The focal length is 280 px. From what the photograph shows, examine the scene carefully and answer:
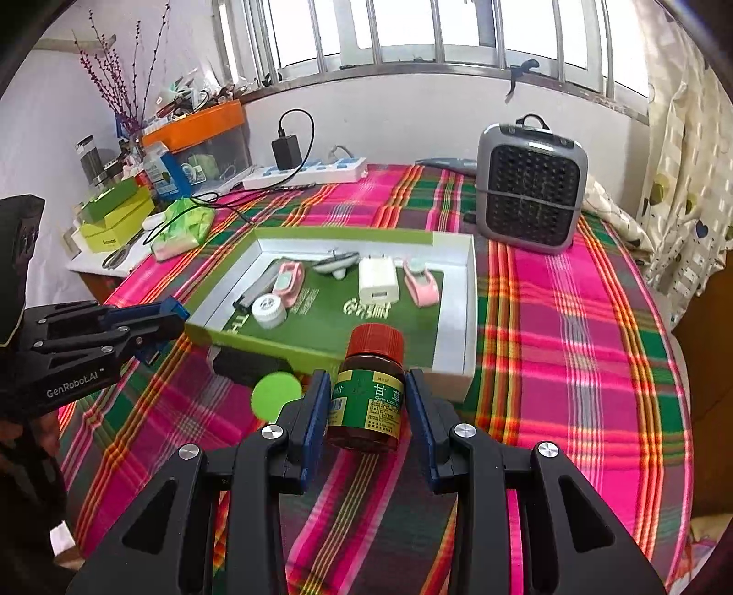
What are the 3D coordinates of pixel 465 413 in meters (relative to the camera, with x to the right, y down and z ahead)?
(0.064, 0.068, 0.163)

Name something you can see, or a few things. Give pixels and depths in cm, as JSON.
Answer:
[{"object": "brown medicine bottle", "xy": [369, 403], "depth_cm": 10.6}, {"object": "orange-lidded bin", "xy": [197, 133], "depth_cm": 48.7}, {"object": "grey heater", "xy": [532, 192], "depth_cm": 22.3}]

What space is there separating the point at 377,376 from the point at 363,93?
25.98 inches

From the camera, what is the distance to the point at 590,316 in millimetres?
198

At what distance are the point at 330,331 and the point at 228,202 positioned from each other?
0.435 meters

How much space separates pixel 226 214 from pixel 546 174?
479mm

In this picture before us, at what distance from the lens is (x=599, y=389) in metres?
0.150

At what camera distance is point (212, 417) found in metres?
0.180

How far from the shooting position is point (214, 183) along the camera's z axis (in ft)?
1.979

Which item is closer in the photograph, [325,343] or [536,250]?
[325,343]

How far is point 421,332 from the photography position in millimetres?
213

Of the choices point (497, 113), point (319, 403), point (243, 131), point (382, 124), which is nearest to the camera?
point (319, 403)

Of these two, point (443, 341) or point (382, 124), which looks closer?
point (443, 341)

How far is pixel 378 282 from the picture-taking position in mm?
229

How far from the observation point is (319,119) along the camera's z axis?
23.08 inches

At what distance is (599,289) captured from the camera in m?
0.218

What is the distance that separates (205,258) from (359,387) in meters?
0.334

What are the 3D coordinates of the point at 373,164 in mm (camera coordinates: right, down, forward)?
(18, -289, 518)
